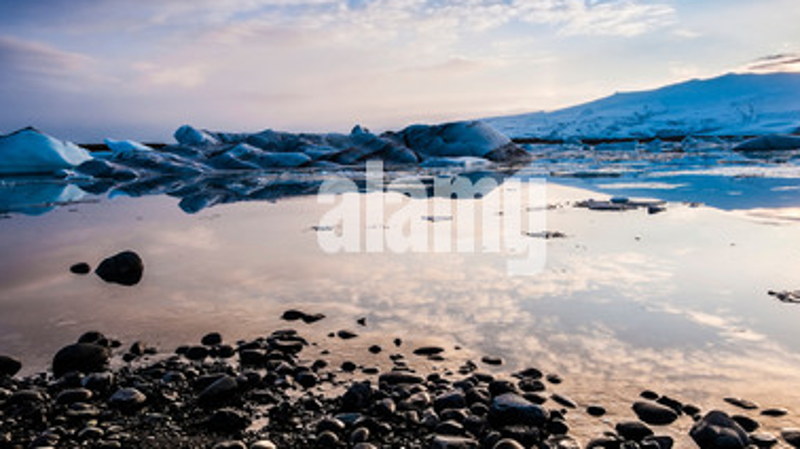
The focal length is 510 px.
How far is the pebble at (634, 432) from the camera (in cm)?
266.0
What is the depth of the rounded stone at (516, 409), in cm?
282.4
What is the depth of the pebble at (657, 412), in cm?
280.7
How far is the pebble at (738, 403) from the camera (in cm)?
291.8
